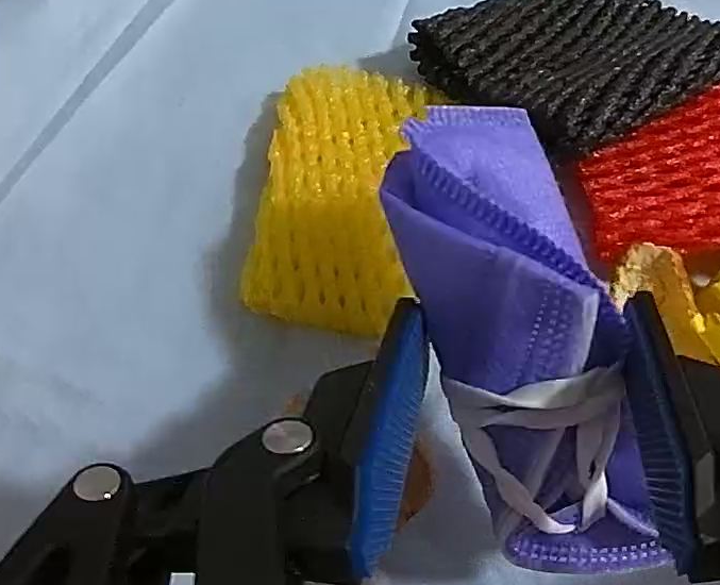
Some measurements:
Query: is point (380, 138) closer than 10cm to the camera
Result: No.
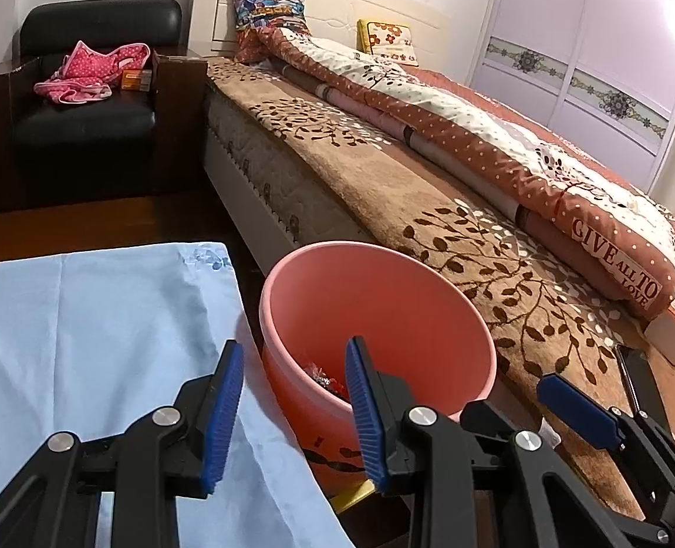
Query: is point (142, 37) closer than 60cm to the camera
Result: No.
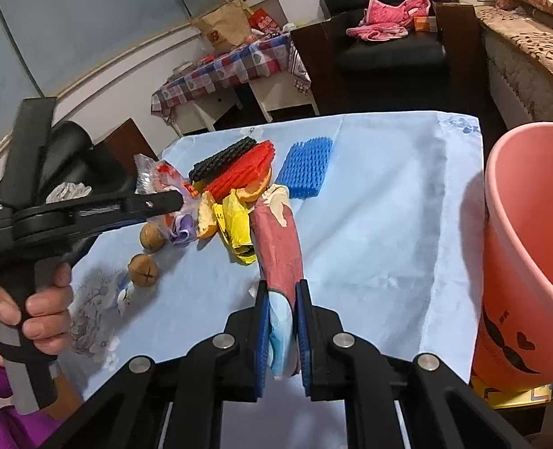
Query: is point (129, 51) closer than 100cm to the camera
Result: No.
